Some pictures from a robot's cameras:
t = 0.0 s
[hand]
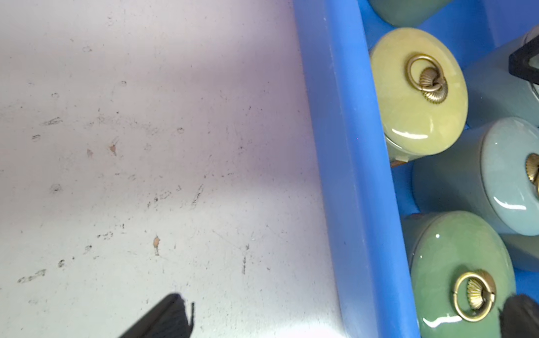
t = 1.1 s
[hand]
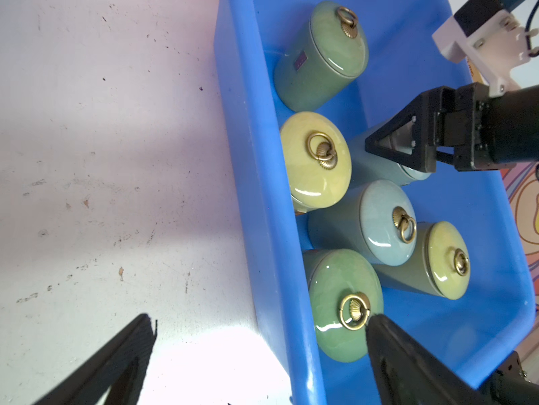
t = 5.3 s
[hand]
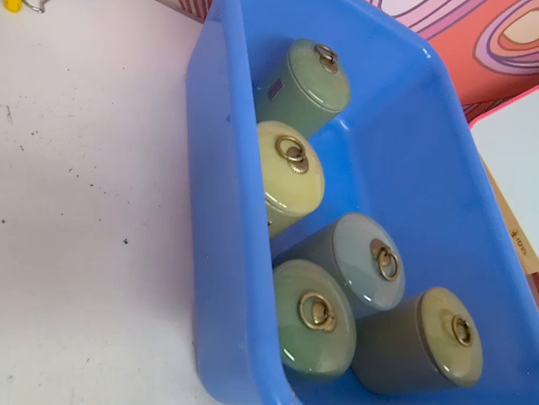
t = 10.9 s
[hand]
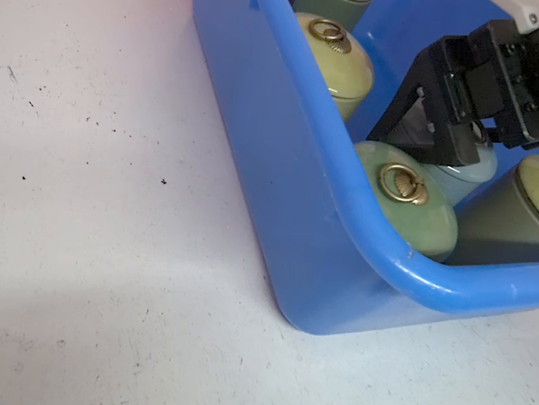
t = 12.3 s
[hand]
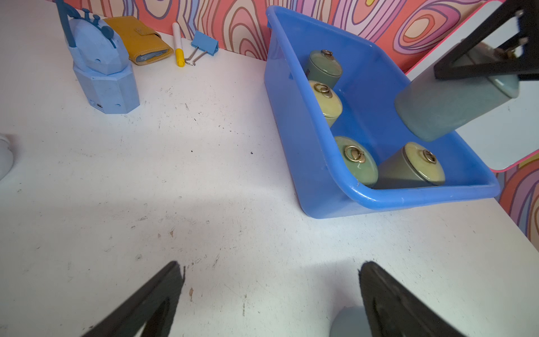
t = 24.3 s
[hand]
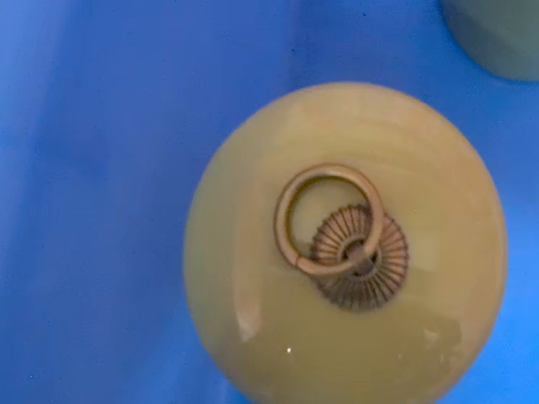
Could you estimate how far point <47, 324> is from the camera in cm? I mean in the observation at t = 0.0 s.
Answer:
The depth is 22.3cm.
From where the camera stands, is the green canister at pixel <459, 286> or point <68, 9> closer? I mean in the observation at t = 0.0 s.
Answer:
The nearer one is the green canister at pixel <459, 286>.
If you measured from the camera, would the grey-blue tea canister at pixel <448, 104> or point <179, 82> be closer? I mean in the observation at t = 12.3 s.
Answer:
The grey-blue tea canister at pixel <448, 104> is nearer.
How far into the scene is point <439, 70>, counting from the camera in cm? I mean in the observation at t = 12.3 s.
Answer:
Depth: 22.1cm.
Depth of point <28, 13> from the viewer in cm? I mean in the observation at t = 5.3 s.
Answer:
Around 34.9cm.
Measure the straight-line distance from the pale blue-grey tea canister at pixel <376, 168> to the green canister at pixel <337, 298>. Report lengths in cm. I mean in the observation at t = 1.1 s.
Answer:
16.1cm or so.
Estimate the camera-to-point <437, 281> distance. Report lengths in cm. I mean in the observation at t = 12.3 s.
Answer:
I'd say 30.3cm.
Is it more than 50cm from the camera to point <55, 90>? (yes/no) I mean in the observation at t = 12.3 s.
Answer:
No
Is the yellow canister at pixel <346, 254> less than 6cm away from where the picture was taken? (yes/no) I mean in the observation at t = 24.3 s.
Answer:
No
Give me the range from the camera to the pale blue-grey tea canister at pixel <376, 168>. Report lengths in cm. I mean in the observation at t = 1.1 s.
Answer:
27.6cm from the camera.
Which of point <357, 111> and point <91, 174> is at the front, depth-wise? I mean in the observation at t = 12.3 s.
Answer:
Looks like point <91, 174>.
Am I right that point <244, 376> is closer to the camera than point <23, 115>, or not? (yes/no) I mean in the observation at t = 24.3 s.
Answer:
No
